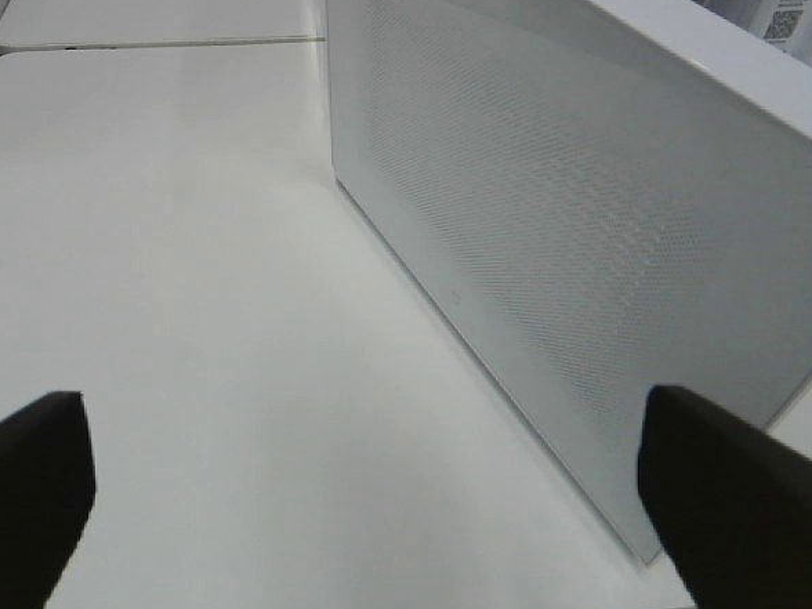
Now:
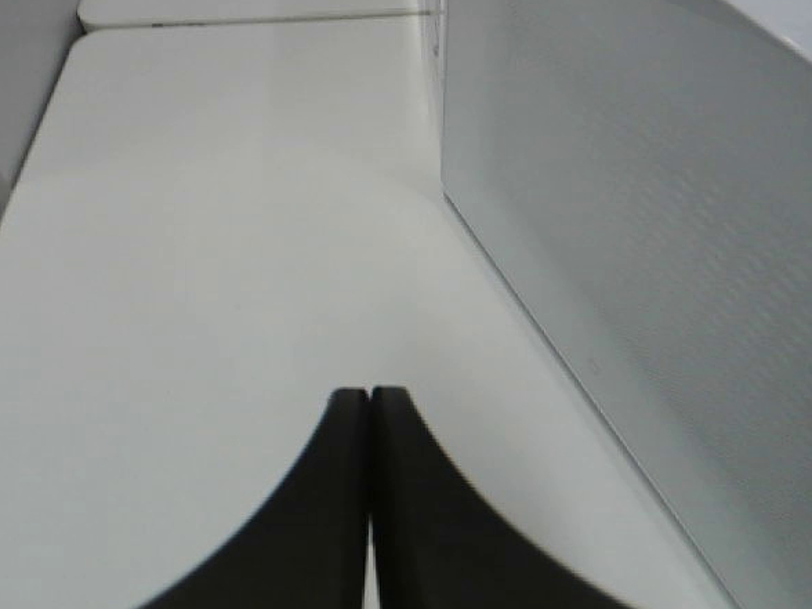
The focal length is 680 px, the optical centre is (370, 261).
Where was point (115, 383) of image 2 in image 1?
[23, 345]
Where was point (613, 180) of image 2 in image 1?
[453, 117]
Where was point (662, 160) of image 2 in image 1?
[481, 88]
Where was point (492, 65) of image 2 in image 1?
[361, 45]
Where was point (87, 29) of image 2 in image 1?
[1, 52]
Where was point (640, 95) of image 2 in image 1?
[461, 38]
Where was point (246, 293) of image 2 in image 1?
[153, 265]
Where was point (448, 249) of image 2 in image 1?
[338, 223]
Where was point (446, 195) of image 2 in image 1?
[337, 181]
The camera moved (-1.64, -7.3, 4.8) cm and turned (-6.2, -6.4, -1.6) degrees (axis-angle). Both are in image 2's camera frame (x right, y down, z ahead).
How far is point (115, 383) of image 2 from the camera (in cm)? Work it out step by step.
In image 1: (23, 345)
Lens distortion: small
Corrected for the turn = (23, 345) rotated by (6.2, 6.4, 1.6) degrees = (115, 261)
Shift in y = 261 - 383 = -122 px
Pixels from centre = 261 - 261 = 0 px
Depth = (focal length * move down - pixels from centre * move ahead) / shift = (680 * (-7.3) - 0 * 4.8) / (-122) = (-4964 - 0) / (-122) = -4964 / (-122) = 40.7 cm
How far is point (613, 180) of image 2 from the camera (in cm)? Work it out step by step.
In image 1: (453, 117)
Lens distortion: small
Corrected for the turn = (453, 117) rotated by (6.2, 6.4, 1.6) degrees = (541, 38)
Shift in y = 38 - 180 = -142 px
Pixels from centre = 38 - 261 = -223 px
Depth = (focal length * move down - pixels from centre * move ahead) / shift = (680 * (-7.3) - (-223) * 4.8) / (-142) = (-4964 - (-1070.4)) / (-142) = -3893.6 / (-142) = 27.4 cm
